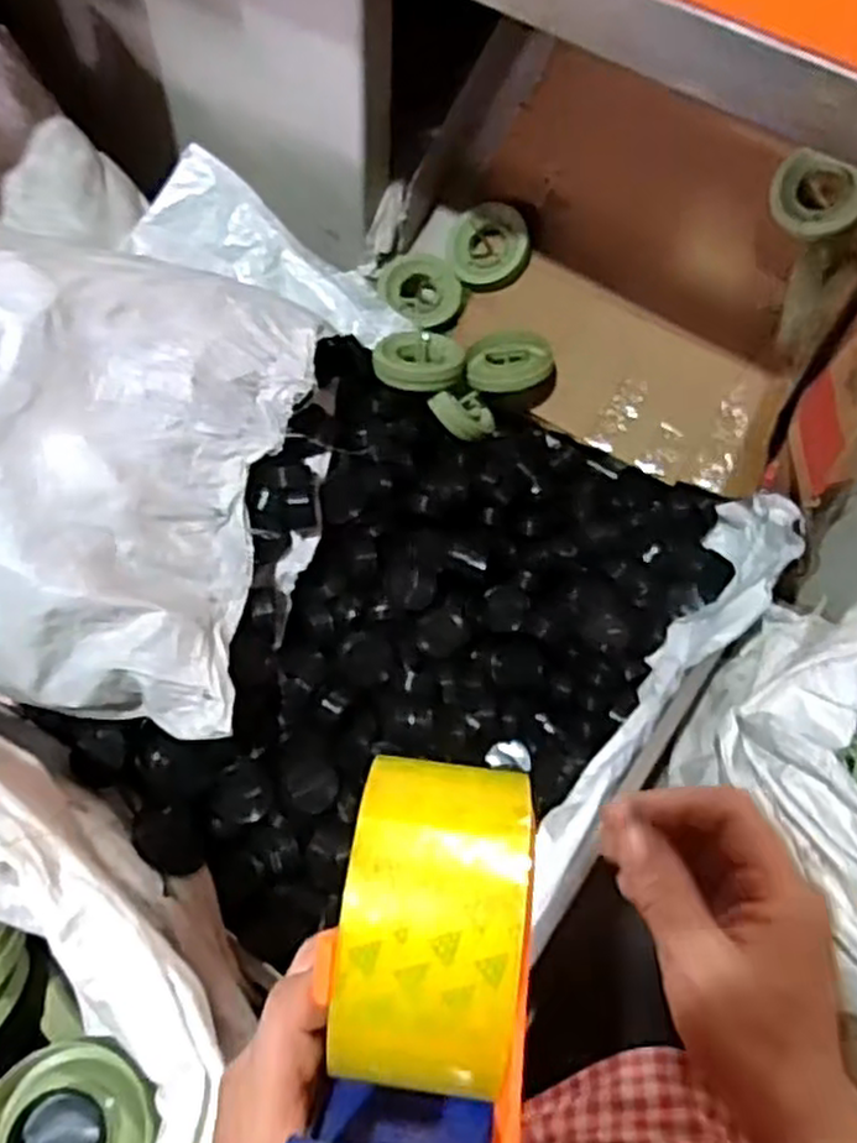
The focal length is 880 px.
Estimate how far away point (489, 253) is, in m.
1.39
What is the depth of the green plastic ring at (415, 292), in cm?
141.6
